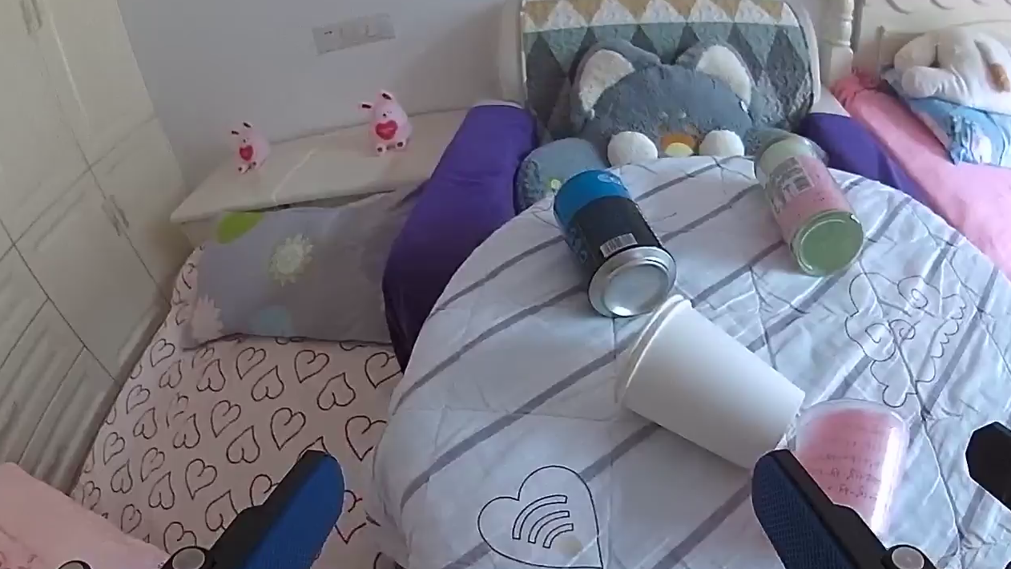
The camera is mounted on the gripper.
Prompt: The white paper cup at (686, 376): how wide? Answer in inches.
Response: roughly 2.4 in

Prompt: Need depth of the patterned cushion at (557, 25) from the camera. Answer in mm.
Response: roughly 993 mm

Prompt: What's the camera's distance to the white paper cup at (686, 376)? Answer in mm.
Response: roughly 251 mm

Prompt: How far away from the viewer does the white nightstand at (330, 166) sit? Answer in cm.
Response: roughly 122.8 cm

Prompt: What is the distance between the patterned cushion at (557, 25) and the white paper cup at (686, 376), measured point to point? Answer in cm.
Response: roughly 101.5 cm

